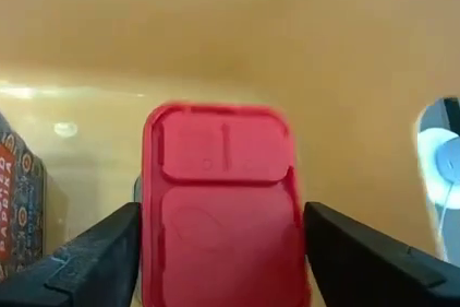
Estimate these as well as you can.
> Determine the left-right offset of the red square lid at 225,281 from the fingertips. (in cm)
0.3 cm left
> wrist view, how much up or down to line the jaws with the red square lid at 225,281 in cm?
0.6 cm down
